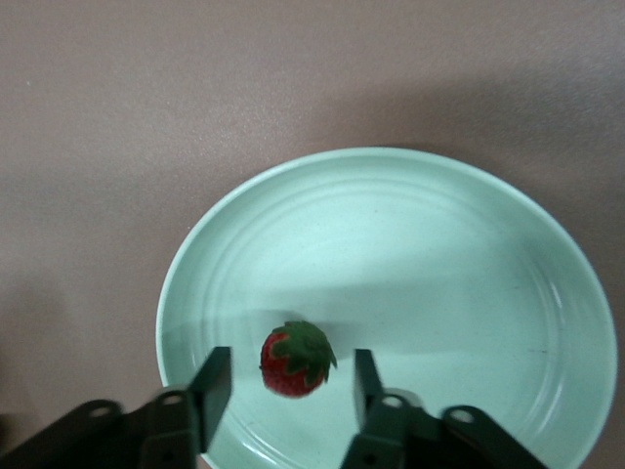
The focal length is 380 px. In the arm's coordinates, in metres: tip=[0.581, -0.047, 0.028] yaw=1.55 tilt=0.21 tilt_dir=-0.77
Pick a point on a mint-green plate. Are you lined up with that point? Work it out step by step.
Mint-green plate: at (422, 261)
Going straight down, the gripper lands at: (296, 367)
Offset right in the picture ≈ 0.058 m
Offset up in the picture ≈ 0.046 m
Picture right, in the arm's axes = (cos(yaw), sin(yaw)) = (cos(1.55), sin(1.55)) = (0.021, 1.000)
Picture up, in the arm's axes = (-sin(yaw), cos(yaw)) = (-1.000, 0.021)
Move = offset right · picture right + offset up · picture up = 0.058 · (0.021, 1.000) + 0.046 · (-1.000, 0.021) = (-0.045, 0.059) m
Target = tip + move = (0.581, -0.047) + (-0.045, 0.059) = (0.536, 0.012) m
Length of the move = √((-0.045)² + 0.059²) = 0.074 m
Lined up (within 0.02 m)? 0.074 ≥ 0.02, so no
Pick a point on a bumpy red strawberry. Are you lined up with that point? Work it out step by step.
Bumpy red strawberry: at (296, 354)
Going straight down, the gripper lands at: (296, 367)
Offset right in the picture ≈ 0.000 m
Offset up in the picture ≈ 0.005 m
Picture right, in the arm's axes = (cos(yaw), sin(yaw)) = (cos(1.55), sin(1.55)) = (0.021, 1.000)
Picture up, in the arm's axes = (-sin(yaw), cos(yaw)) = (-1.000, 0.021)
Move = offset right · picture right + offset up · picture up = 0.000 · (0.021, 1.000) + 0.005 · (-1.000, 0.021) = (-0.005, 0.000) m
Target = tip + move = (0.581, -0.047) + (-0.005, 0.000) = (0.576, -0.047) m
Length of the move = √((-0.005)² + 0.000²) = 0.005 m
Lined up (within 0.02 m)? 0.005 < 0.02, so yes
